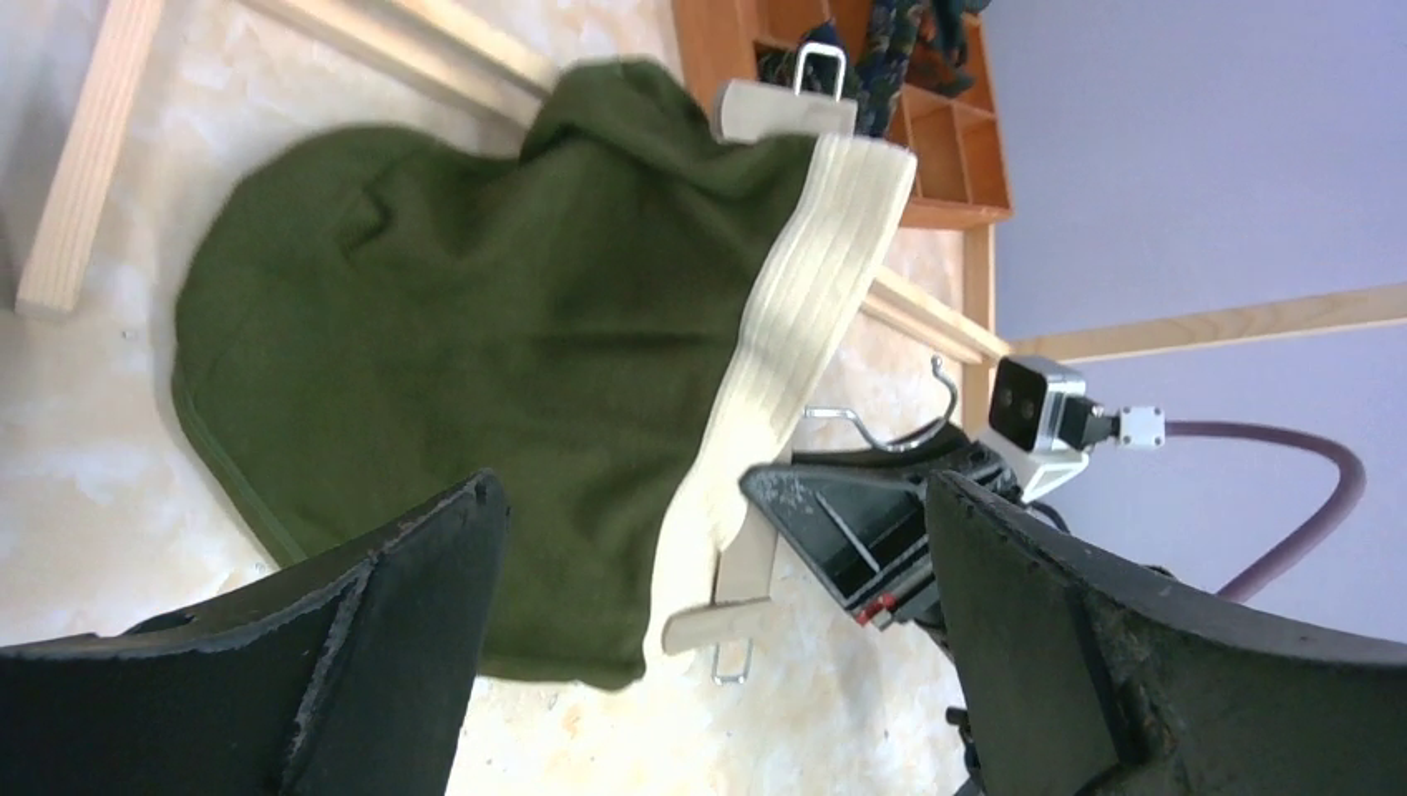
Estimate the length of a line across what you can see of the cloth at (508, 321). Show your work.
True span ~ 22.5 cm
Endpoints: (236, 190), (777, 452)
Apparent span = sqrt((777 - 236)**2 + (452 - 190)**2) = 601 px
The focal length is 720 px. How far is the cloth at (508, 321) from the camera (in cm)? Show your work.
Depth = focal length * true span / apparent span = 720 * 22.5 / 601 = 27.0 cm
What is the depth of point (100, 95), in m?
0.21
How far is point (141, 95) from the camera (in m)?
0.24
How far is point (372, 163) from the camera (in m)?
0.28
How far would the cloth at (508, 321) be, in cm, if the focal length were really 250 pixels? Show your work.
Depth = focal length * true span / apparent span = 250 * 22.5 / 601 = 9.4 cm
